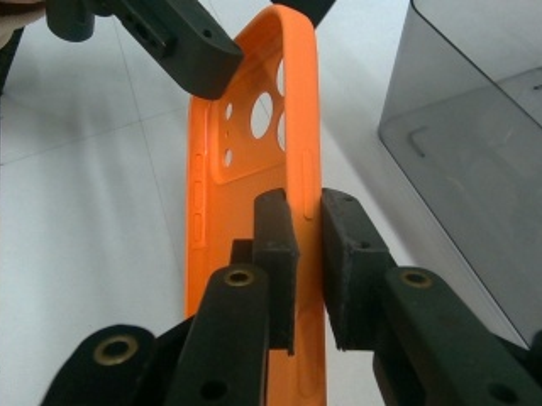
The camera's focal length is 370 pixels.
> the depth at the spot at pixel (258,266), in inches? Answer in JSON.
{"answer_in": 2.9}
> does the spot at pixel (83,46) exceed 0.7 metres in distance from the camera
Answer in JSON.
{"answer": false}
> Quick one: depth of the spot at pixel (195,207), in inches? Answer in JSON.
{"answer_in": 6.7}
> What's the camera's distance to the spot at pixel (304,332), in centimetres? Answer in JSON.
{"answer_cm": 8.7}
